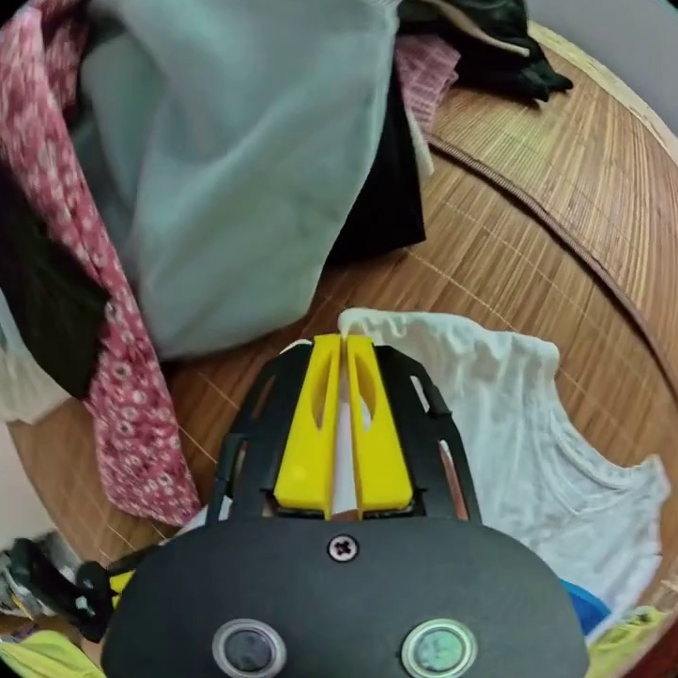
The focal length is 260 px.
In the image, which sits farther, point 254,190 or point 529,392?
point 529,392

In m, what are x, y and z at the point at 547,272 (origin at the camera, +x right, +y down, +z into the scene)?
(0.191, -0.062, 0.190)

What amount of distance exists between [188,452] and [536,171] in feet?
1.498

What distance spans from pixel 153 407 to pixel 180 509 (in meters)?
0.101

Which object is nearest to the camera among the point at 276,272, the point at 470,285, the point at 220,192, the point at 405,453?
the point at 405,453

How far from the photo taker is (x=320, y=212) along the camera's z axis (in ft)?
0.476

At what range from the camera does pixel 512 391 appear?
180 mm

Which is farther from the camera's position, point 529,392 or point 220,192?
point 529,392

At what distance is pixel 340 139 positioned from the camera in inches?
4.77

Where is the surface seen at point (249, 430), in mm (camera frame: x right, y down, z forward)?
(-28, 28, 75)

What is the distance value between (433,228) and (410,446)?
7.69 inches

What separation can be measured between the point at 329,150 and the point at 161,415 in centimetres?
21.7

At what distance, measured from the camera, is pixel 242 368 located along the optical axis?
0.212 m

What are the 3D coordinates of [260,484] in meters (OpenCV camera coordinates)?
(-0.021, 0.038, 0.061)

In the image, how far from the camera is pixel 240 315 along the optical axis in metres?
0.177

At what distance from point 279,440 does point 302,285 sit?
4.71 inches

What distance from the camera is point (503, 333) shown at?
0.179 meters

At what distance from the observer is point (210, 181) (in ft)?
0.400

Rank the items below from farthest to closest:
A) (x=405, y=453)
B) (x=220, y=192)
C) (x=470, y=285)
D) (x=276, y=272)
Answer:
(x=470, y=285) > (x=276, y=272) > (x=220, y=192) > (x=405, y=453)

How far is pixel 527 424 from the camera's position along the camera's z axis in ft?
0.578

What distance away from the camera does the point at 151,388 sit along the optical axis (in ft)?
0.543

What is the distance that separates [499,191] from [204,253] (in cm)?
26.1

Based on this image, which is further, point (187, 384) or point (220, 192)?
point (187, 384)
